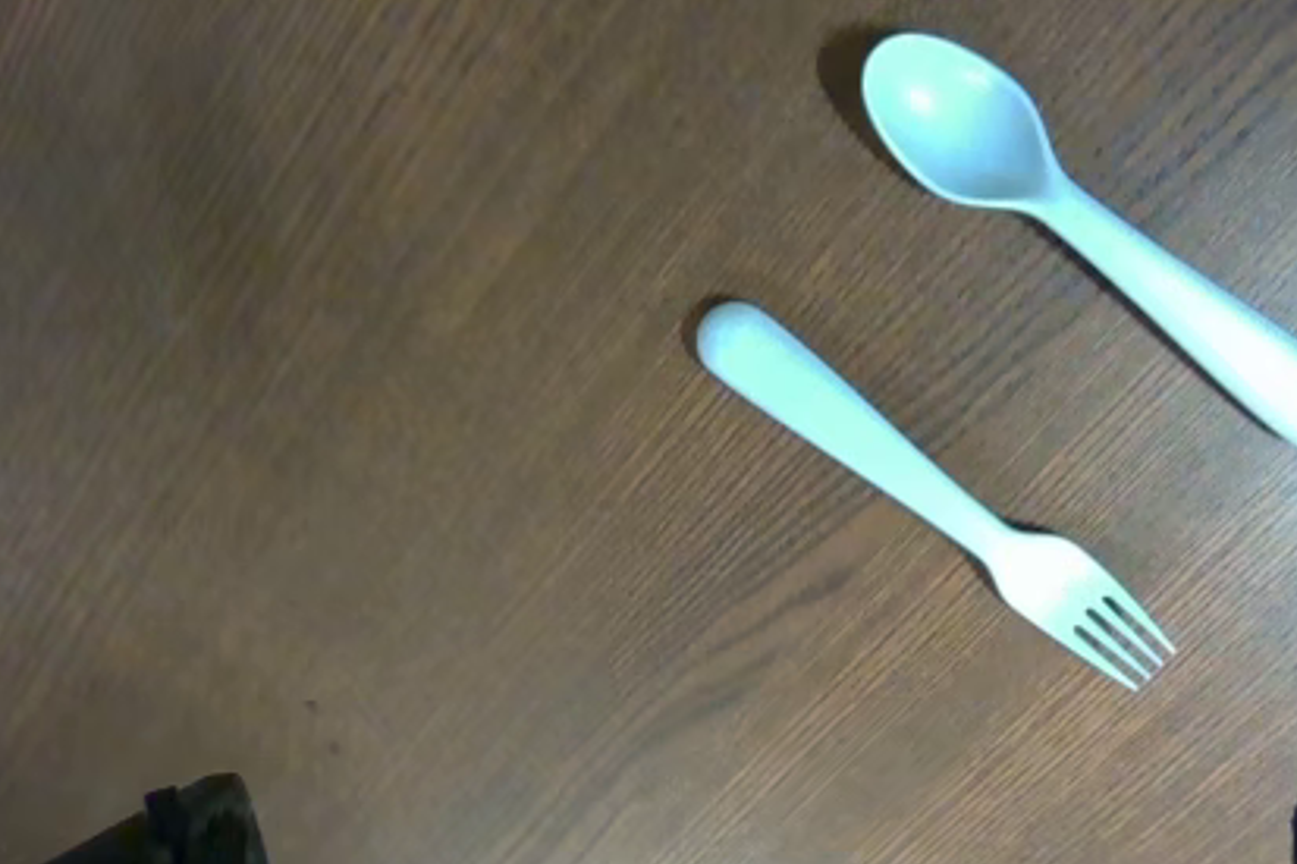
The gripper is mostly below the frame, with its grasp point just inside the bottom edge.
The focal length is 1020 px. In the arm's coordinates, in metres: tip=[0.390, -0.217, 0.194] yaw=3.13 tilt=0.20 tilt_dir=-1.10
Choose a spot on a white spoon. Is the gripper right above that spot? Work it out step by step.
White spoon: pixel (953, 111)
Going straight down, the gripper lands at: (822, 412)
Gap right in the image ≈ 0.032 m
Gap up in the image ≈ 0.079 m
Image right, in the arm's axes = (cos(yaw), sin(yaw)) = (cos(3.13), sin(3.13)) = (-1.000, 0.012)
Image up, in the arm's axes = (-sin(yaw), cos(yaw)) = (-0.012, -1.000)
Move = gap right × image right + gap up × image up = 0.032 × (-1.000, 0.012) + 0.079 × (-0.012, -1.000) = (-0.033, -0.079) m
Goal = tip + move = (0.390, -0.217) + (-0.033, -0.079) = (0.357, -0.296) m
Length of the move = √((-0.033)² + (-0.079)²) = 0.086 m
Lined up (within 0.02 m)? 0.086 ≥ 0.02, so no
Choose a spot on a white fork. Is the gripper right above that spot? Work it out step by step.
White fork: pixel (1050, 576)
Going straight down, the gripper lands at: (822, 412)
Gap right in the image ≈ 0.067 m
Gap up in the image ≈ -0.047 m
Image right, in the arm's axes = (cos(yaw), sin(yaw)) = (cos(3.13), sin(3.13)) = (-1.000, 0.012)
Image up, in the arm's axes = (-sin(yaw), cos(yaw)) = (-0.012, -1.000)
Move = gap right × image right + gap up × image up = 0.067 × (-1.000, 0.012) + (-0.047) × (-0.012, -1.000) = (-0.066, 0.048) m
Goal = tip + move = (0.390, -0.217) + (-0.066, 0.048) = (0.324, -0.169) m
Length of the move = √((-0.066)² + 0.048²) = 0.082 m
Lined up (within 0.02 m)? 0.082 ≥ 0.02, so no
